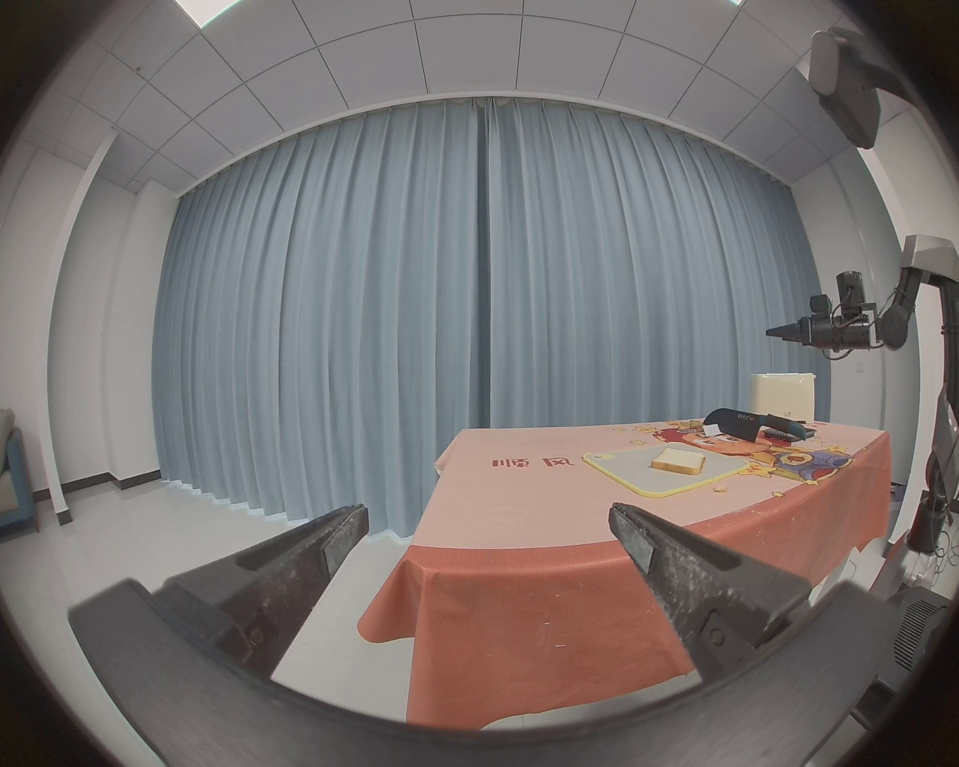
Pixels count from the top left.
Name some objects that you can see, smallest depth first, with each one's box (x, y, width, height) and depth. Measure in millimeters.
slice of bread: [651, 448, 55, 27]; 324 mm
yellow-edged cutting board: [583, 443, 165, 55]; 373 mm
blue curtain: [153, 100, 676, 435]; 1299 mm

